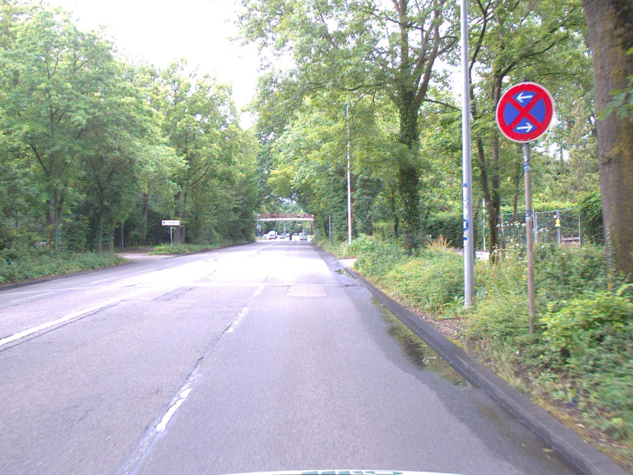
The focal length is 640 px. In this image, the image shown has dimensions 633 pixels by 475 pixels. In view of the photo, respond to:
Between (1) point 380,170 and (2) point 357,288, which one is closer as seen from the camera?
(2) point 357,288

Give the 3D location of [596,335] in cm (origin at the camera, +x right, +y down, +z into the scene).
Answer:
(259, 86, 591)

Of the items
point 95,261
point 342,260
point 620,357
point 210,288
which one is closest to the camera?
point 620,357

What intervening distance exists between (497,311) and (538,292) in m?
0.60

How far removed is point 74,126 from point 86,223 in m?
4.67

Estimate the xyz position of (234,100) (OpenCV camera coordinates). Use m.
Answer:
(-8.08, -12.83, 62.85)

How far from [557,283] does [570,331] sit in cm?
213

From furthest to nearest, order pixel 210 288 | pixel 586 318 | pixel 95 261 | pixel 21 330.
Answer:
pixel 95 261
pixel 210 288
pixel 21 330
pixel 586 318

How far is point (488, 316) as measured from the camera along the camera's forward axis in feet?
26.4

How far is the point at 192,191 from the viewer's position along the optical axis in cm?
6884

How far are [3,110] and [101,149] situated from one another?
9.63 meters

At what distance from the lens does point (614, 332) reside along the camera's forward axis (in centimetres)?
533

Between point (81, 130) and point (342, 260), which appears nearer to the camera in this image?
point (81, 130)

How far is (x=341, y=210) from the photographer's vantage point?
1879 inches

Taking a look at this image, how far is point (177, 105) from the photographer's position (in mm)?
58811

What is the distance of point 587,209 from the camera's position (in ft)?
78.9

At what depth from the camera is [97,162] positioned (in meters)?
33.4

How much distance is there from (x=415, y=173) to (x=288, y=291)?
6143mm

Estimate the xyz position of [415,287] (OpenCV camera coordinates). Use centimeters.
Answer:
(196, 95, 1263)

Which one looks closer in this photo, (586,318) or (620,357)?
(620,357)

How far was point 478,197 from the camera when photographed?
42.5 ft

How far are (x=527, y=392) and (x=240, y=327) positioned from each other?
5.44 m

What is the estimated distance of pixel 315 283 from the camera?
1928cm
